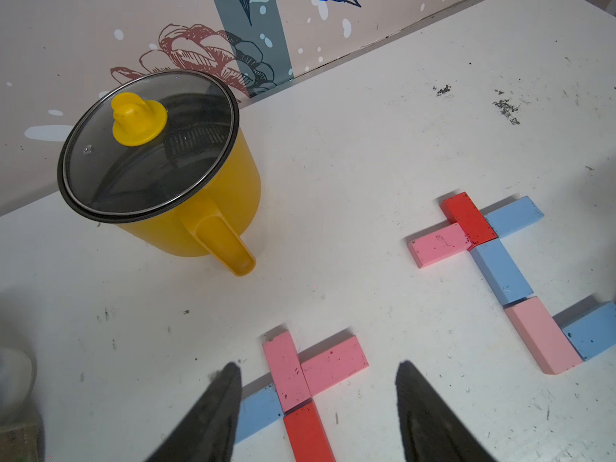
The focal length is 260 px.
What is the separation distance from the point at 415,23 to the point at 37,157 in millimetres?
679

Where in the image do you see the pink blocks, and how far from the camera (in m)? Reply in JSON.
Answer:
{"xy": [288, 372], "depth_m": 0.253}

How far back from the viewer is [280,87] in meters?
0.461

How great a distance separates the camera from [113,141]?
9.46 inches

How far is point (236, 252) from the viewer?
25.3 centimetres

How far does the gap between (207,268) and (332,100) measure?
0.988ft

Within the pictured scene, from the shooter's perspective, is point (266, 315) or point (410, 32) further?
point (410, 32)

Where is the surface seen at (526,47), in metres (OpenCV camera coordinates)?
(0.358, -0.281, 0.406)

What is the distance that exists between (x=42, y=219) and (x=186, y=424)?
1.557ft

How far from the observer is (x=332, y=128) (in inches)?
15.23

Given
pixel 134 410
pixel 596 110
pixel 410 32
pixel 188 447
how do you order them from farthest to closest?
pixel 410 32 → pixel 596 110 → pixel 134 410 → pixel 188 447

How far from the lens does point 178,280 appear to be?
1.055 ft

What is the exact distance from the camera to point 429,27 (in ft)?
1.487

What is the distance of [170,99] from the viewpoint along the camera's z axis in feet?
0.851

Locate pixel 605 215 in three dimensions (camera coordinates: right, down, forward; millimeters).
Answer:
(345, -17, 288)

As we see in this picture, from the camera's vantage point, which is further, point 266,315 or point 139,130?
point 266,315

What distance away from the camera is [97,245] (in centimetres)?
35.5

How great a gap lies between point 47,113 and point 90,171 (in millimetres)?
224
